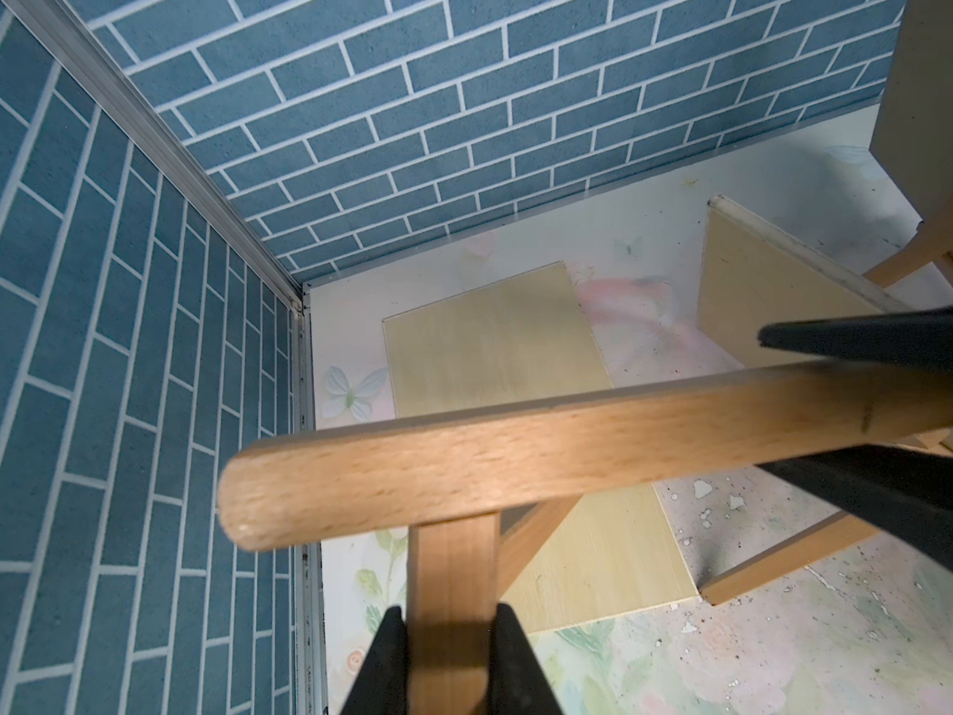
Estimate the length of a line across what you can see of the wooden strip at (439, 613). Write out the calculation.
Actual size ≈ 1.7 cm
Edges: (407, 613), (494, 615)
Apparent size = sqrt((494 - 407)^2 + (615 - 613)^2) = 87 px
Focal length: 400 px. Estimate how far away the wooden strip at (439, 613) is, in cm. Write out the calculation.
Depth = focal length * actual size / apparent size = 400 * 1.7 / 87 = 7.8 cm
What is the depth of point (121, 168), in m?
0.441
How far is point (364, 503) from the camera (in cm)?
7.0
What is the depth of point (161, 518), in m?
0.383
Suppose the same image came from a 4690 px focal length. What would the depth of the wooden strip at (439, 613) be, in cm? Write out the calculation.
Depth = focal length * actual size / apparent size = 4690 * 1.7 / 87 = 91.6 cm
